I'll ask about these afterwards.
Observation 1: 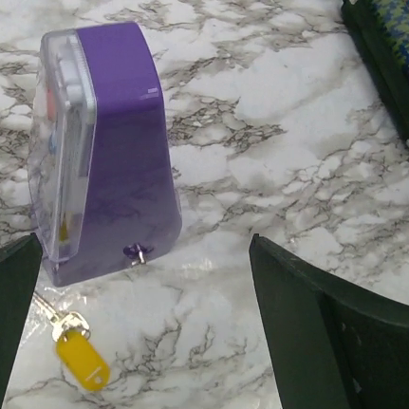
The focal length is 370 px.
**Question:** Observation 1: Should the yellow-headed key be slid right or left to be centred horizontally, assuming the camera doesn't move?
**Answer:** Right.

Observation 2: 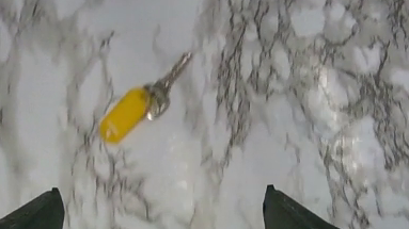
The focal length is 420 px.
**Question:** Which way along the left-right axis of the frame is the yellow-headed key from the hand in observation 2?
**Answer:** Left.

